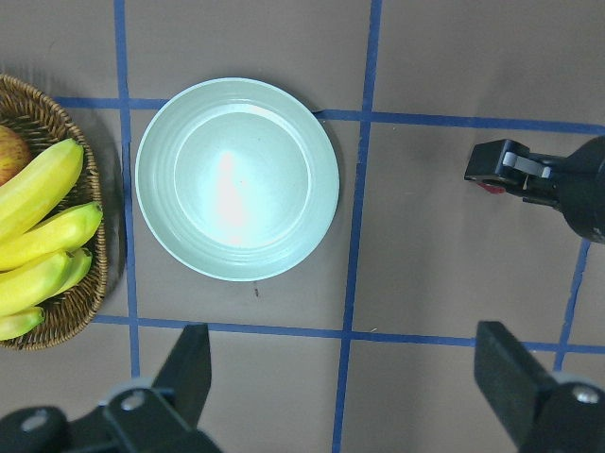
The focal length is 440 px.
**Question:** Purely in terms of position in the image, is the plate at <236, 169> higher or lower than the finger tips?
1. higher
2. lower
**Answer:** 1

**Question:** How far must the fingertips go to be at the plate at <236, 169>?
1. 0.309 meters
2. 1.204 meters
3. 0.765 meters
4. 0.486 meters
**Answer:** 1

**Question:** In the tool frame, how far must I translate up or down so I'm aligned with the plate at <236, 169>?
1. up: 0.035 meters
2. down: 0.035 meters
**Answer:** 1

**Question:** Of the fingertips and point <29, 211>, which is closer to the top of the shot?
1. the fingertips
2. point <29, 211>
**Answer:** 2

